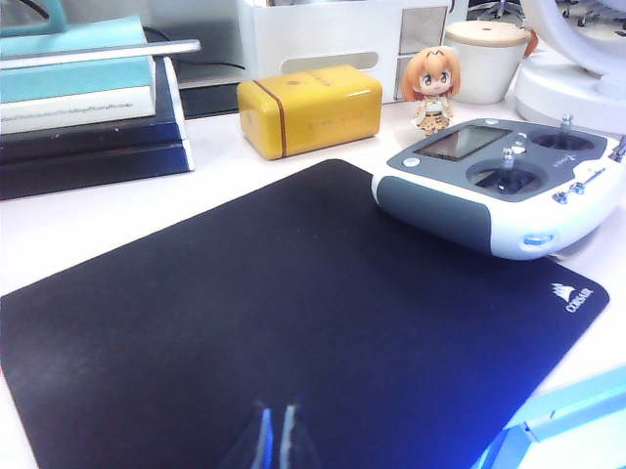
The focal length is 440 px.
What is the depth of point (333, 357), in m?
0.256
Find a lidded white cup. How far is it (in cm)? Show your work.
Position in the image: (487, 60)
Opposite edges: (489, 21), (489, 103)
Apparent size = 103 - 21 = 82 px
Actual size: about 10.6 cm
Depth = focal length * actual size / apparent size = 440 * 10.6 / 82 = 56.9 cm
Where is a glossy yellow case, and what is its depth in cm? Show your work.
Position in the image: (308, 109)
Opposite edges: (240, 123), (381, 99)
Apparent size = sqrt((381 - 240)^2 + (123 - 99)^2) = 143 px
Actual size: about 15.5 cm
Depth = focal length * actual size / apparent size = 440 * 15.5 / 143 = 47.7 cm
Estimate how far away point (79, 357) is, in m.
0.259
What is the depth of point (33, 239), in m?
0.353
